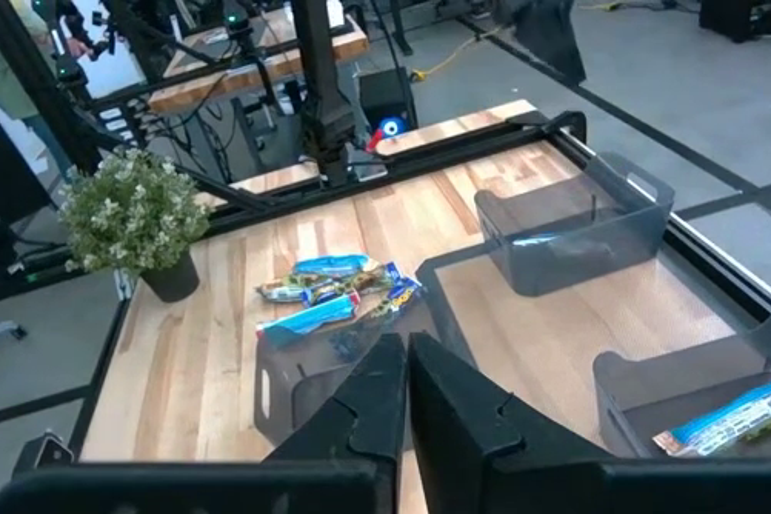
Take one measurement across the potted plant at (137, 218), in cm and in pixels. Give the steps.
Actual size ≈ 16.8 cm
Edge pixels: (67, 191), (194, 241)
Size in the image = √((194 - 67)² + (241 - 191)²) = 136 px
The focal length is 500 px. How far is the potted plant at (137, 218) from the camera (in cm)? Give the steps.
Depth = focal length × actual size / size in the image = 500 × 16.8 / 136 = 61.8 cm
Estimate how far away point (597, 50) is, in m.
3.349
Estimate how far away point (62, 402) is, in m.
1.842
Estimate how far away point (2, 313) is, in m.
2.431
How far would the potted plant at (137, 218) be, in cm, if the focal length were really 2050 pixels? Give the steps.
Depth = focal length × actual size / size in the image = 2050 × 16.8 / 136 = 253.2 cm
